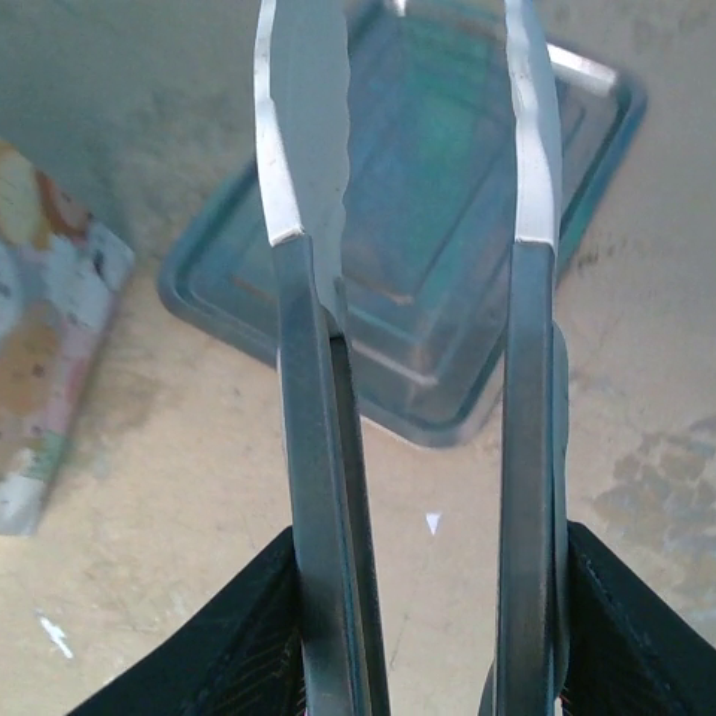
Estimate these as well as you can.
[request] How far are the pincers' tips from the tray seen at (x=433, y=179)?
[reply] 15.6 inches
